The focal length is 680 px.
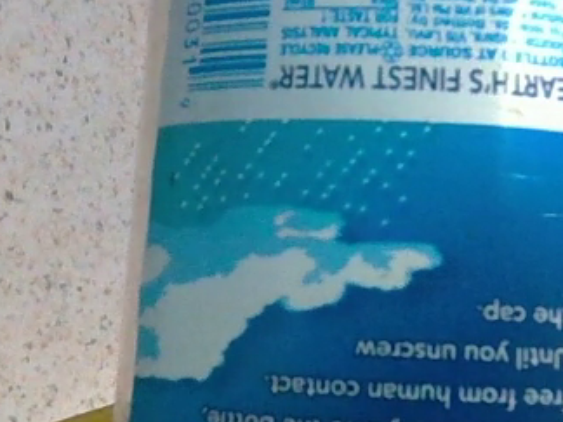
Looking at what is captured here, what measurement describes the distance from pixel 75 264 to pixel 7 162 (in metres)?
0.049

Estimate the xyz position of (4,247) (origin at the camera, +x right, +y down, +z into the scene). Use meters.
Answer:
(-0.103, 0.013, 0.267)

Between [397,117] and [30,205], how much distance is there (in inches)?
9.62

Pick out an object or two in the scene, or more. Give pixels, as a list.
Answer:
- blue-labelled water bottle [376,205]

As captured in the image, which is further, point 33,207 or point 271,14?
point 33,207

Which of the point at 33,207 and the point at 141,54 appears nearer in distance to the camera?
the point at 33,207

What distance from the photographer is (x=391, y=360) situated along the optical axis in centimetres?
5.5

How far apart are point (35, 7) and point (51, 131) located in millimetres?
52

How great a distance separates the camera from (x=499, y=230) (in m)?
0.055

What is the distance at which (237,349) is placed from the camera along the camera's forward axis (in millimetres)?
58

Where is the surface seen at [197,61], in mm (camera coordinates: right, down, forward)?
(-8, -14, 62)

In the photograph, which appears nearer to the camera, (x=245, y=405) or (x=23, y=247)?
(x=245, y=405)

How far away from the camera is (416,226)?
2.22 inches

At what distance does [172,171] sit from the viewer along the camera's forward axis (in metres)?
0.062

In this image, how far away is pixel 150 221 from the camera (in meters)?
0.063

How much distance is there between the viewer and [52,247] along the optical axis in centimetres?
28.3

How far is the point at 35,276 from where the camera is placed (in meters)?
0.275
